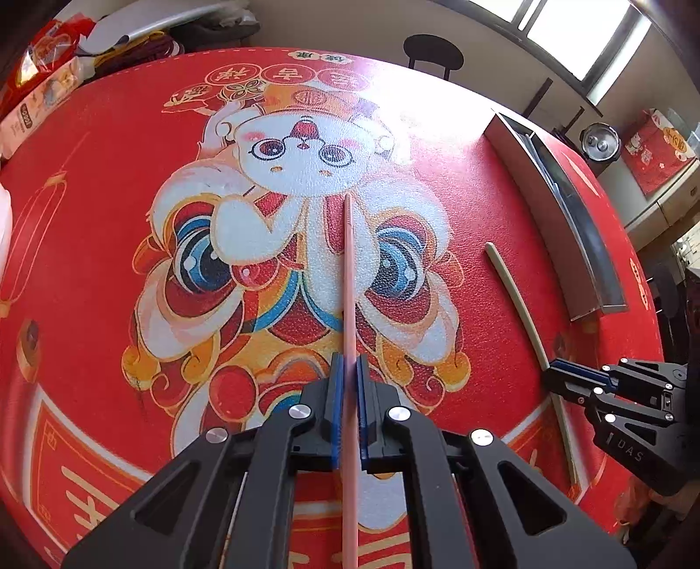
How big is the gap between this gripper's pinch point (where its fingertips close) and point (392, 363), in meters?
0.025

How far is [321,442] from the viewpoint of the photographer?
73mm

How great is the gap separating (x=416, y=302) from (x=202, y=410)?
0.432 feet

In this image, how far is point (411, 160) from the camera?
21.5 centimetres

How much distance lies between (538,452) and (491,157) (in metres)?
0.310

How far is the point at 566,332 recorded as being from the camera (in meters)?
0.180

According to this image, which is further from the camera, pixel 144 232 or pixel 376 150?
pixel 376 150

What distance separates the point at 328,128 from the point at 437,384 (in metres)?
0.222

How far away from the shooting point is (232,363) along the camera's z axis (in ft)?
0.396

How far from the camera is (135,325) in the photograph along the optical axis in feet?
0.373

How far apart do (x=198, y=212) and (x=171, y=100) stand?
0.664 feet

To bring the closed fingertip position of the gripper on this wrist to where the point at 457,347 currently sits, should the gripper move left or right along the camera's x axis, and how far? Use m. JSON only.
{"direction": "right", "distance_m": 0.066}

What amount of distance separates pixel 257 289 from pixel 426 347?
0.099 m

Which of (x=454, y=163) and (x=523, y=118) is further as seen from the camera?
(x=523, y=118)

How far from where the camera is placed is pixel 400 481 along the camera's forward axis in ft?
0.370

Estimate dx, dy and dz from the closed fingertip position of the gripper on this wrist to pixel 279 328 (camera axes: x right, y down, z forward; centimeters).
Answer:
(-3.4, -1.6, 0.3)

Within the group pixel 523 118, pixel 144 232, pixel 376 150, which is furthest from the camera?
pixel 523 118

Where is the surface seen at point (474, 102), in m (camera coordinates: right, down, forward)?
(0.222, -0.333, 0.348)

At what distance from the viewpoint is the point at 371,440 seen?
0.238ft

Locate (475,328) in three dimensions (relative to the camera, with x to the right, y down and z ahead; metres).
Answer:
(0.082, 0.023, 0.159)

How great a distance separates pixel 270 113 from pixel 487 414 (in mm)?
298

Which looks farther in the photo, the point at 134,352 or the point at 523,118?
the point at 523,118

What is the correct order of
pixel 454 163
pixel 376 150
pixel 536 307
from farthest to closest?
pixel 454 163
pixel 376 150
pixel 536 307

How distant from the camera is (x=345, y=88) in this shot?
0.257m

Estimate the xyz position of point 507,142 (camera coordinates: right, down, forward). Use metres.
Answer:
(0.194, -0.181, 0.248)

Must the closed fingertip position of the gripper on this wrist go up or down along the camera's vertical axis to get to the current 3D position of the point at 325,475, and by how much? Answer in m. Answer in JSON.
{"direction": "down", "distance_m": 0.054}

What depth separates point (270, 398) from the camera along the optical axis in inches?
4.65
